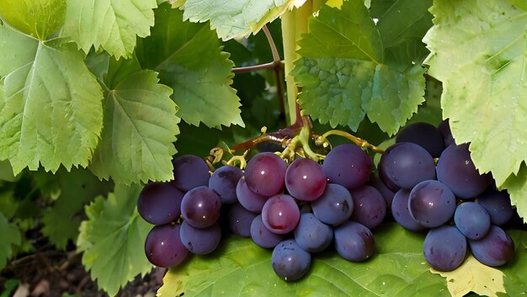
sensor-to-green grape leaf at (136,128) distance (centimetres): 37.0
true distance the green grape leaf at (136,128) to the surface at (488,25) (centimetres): 14.9
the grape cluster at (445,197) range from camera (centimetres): 33.8
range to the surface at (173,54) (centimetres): 39.7
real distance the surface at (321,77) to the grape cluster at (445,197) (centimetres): 7.3
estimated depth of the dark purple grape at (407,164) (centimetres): 34.6
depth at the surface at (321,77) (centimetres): 36.7
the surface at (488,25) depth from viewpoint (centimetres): 32.7
